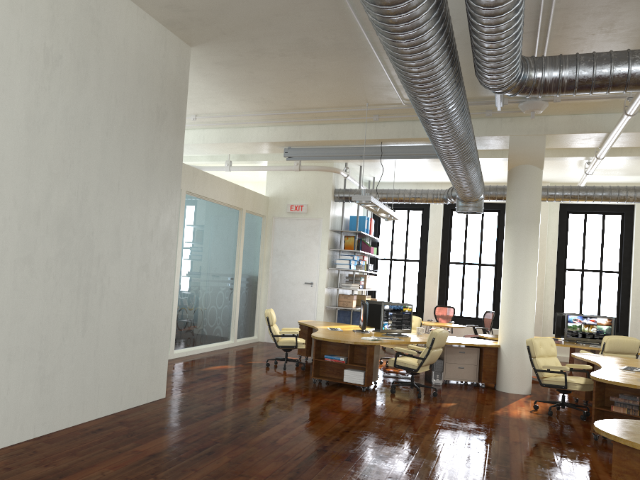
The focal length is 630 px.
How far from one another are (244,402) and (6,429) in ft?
11.2

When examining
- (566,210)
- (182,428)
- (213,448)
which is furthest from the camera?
(566,210)

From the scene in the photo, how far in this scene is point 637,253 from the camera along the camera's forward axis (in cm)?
1677

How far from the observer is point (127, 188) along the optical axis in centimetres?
659

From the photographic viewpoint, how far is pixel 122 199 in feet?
21.3

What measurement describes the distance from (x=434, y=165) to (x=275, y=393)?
8.42m

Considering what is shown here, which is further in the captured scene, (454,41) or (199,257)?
(199,257)

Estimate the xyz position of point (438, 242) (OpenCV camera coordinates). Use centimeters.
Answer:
(311, 6, 1795)

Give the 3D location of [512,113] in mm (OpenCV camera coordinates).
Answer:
(2949, -1993, 10705)

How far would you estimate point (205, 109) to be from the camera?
10905mm

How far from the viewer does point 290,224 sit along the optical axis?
49.9ft

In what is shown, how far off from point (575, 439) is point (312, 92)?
5.74m

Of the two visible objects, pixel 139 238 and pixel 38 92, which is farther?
pixel 139 238

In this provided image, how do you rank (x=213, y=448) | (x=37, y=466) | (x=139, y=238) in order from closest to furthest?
(x=37, y=466) → (x=213, y=448) → (x=139, y=238)

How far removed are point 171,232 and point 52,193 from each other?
91.6 inches

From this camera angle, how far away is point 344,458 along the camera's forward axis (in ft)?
19.3

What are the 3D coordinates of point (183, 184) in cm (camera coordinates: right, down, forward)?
(-243, -99, 1103)

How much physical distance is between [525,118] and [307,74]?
395 centimetres

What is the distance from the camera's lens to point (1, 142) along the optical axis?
4.73 m

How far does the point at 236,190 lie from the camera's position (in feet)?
43.9

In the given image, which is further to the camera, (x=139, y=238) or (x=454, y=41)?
(x=139, y=238)

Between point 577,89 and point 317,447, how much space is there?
3942mm

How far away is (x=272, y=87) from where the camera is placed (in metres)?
9.55
